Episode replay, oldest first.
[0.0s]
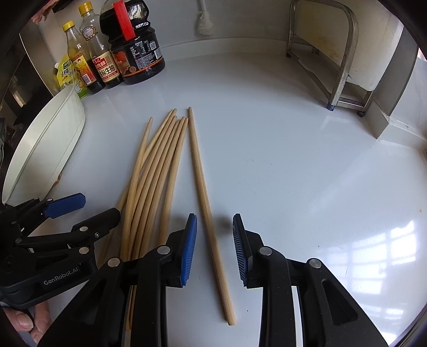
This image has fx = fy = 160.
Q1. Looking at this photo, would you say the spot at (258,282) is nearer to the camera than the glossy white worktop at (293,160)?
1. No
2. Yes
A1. 2.

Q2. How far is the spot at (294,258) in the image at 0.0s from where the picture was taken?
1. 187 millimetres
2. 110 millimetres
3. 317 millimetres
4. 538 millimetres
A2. 2.

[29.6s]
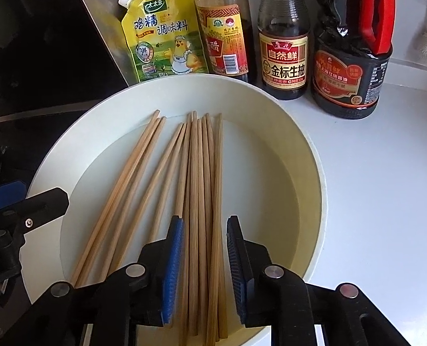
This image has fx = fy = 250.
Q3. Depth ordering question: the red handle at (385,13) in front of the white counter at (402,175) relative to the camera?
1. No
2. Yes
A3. 2.

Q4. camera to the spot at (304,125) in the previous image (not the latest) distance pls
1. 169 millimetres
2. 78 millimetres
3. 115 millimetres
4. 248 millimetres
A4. 1.

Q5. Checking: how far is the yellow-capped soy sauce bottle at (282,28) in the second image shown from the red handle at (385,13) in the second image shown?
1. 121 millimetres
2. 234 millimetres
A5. 1.

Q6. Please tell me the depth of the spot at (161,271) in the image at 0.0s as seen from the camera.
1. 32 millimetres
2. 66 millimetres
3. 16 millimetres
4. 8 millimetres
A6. 2.

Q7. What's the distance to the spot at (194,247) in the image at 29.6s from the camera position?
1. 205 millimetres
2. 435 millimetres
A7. 1.

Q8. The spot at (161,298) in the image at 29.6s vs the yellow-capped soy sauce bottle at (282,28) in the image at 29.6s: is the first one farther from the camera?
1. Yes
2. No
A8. 2.

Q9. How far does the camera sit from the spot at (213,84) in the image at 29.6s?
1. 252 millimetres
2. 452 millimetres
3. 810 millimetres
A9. 1.

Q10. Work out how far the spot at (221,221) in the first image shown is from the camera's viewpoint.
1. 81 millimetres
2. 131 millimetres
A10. 2.

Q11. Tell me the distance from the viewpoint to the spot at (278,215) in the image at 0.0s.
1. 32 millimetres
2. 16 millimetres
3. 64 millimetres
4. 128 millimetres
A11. 4.

